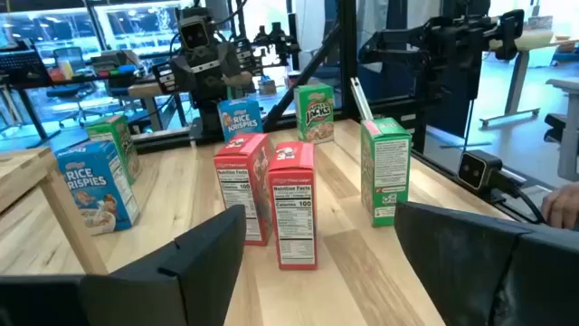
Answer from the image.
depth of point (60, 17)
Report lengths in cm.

354.4

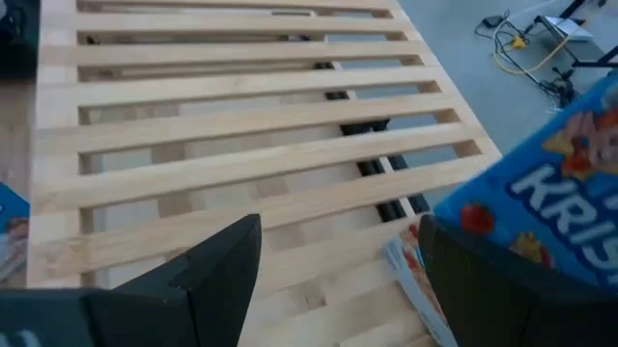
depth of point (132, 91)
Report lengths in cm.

16.1

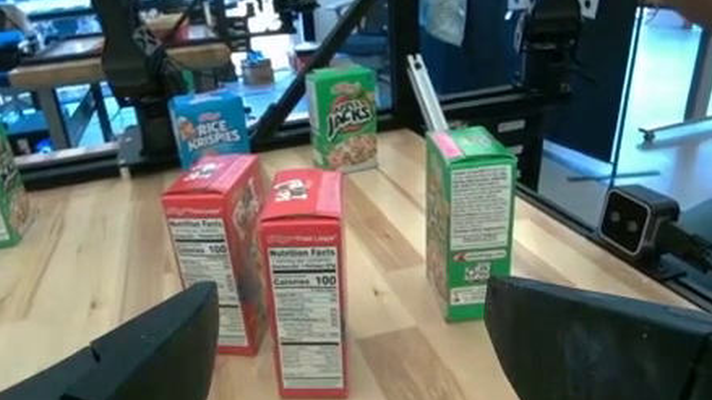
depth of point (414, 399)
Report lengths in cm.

31.3

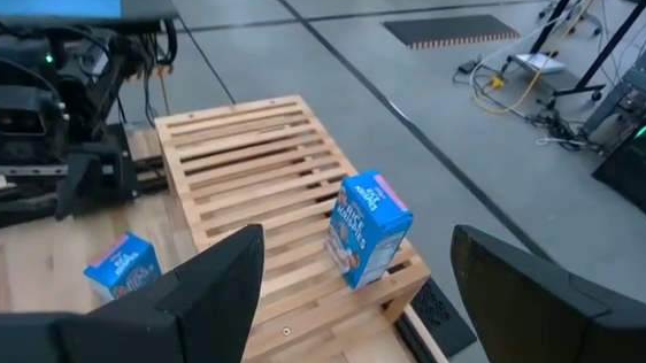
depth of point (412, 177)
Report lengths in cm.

202.4

